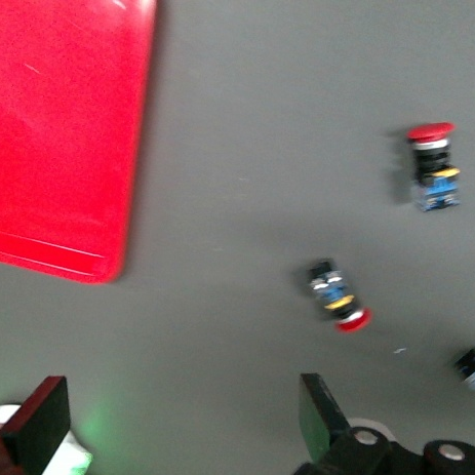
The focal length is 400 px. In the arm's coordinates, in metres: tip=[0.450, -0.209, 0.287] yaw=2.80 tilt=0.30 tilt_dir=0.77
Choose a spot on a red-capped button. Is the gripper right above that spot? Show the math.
Red-capped button: at (431, 132)
Where the gripper would land: (235, 214)
Error right in the image ≈ 0.180 m
Error up in the image ≈ 0.088 m
Image right, in the arm's axes = (cos(yaw), sin(yaw)) = (cos(2.80), sin(2.80)) = (-0.942, 0.335)
Image up, in the arm's axes = (-sin(yaw), cos(yaw)) = (-0.335, -0.942)
Move = error right × image right + error up × image up = 0.180 × (-0.942, 0.335) + 0.088 × (-0.335, -0.942) = (-0.199, -0.023) m
Goal = tip + move = (0.450, -0.209) + (-0.199, -0.023) = (0.251, -0.232) m
Distance to move = √((-0.199)² + (-0.023)²) = 0.200 m
Lined up (within 0.02 m)? 0.200 ≥ 0.02, so no
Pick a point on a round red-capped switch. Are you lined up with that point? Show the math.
Round red-capped switch: at (361, 322)
Where the gripper would land: (235, 214)
Error right in the image ≈ 0.144 m
Error up in the image ≈ -0.118 m
Image right, in the arm's axes = (cos(yaw), sin(yaw)) = (cos(2.80), sin(2.80)) = (-0.942, 0.335)
Image up, in the arm's axes = (-sin(yaw), cos(yaw)) = (-0.335, -0.942)
Move = error right × image right + error up × image up = 0.144 × (-0.942, 0.335) + (-0.118) × (-0.335, -0.942) = (-0.096, 0.159) m
Goal = tip + move = (0.450, -0.209) + (-0.096, 0.159) = (0.354, -0.050) m
Distance to move = √((-0.096)² + 0.159²) = 0.186 m
Lined up (within 0.02 m)? 0.186 ≥ 0.02, so no
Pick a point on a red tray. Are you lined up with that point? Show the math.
Red tray: at (14, 96)
Where the gripper would land: (235, 214)
Error right in the image ≈ -0.235 m
Error up in the image ≈ 0.127 m
Image right, in the arm's axes = (cos(yaw), sin(yaw)) = (cos(2.80), sin(2.80)) = (-0.942, 0.335)
Image up, in the arm's axes = (-sin(yaw), cos(yaw)) = (-0.335, -0.942)
Move = error right × image right + error up × image up = -0.235 × (-0.942, 0.335) + 0.127 × (-0.335, -0.942) = (0.179, -0.198) m
Goal = tip + move = (0.450, -0.209) + (0.179, -0.198) = (0.629, -0.407) m
Distance to move = √(0.179² + (-0.198)²) = 0.267 m
Lined up (within 0.02 m)? 0.267 ≥ 0.02, so no
